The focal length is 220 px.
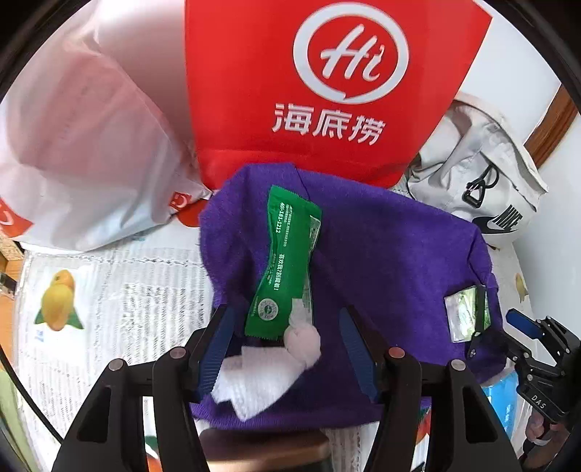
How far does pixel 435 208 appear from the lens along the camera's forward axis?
0.733 feet

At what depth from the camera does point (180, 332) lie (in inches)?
6.01

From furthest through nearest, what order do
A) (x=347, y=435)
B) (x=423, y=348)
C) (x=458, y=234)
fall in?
(x=458, y=234), (x=423, y=348), (x=347, y=435)

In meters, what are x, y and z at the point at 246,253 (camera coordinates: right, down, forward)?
(-0.031, 0.001, 0.168)

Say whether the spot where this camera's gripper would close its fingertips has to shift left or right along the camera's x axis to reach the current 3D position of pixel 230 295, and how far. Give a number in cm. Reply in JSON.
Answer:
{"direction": "left", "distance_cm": 3.6}

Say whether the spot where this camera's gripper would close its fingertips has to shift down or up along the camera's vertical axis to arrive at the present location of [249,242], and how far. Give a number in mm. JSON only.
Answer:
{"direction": "up", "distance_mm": 43}

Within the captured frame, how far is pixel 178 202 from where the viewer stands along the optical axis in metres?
0.194

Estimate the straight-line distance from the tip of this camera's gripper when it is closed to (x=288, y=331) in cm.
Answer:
2.2

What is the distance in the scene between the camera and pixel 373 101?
136 millimetres

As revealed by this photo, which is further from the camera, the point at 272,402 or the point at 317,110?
the point at 317,110

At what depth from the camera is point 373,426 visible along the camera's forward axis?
140 millimetres

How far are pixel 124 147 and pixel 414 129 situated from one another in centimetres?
24.1

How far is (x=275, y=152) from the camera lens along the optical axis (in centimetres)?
18.3

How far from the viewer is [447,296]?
7.93 inches

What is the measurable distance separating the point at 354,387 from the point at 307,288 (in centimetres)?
9.3

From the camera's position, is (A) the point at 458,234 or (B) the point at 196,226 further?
(A) the point at 458,234

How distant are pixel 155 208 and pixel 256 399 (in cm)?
17.0

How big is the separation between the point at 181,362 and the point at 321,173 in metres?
0.192

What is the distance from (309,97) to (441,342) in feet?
0.854

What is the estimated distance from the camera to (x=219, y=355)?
0.088 metres

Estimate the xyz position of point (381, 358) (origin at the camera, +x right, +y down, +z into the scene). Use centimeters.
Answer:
(3.5, 3.9, 7.1)

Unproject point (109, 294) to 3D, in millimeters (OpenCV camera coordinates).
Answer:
(-157, 37, 149)

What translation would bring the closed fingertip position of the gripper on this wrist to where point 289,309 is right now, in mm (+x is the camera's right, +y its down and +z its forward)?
(2, 8, 33)

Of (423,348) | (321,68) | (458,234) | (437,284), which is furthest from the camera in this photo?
(458,234)

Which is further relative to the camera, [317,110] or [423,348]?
[423,348]

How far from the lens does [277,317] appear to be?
0.160m

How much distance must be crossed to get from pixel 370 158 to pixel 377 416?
223 millimetres
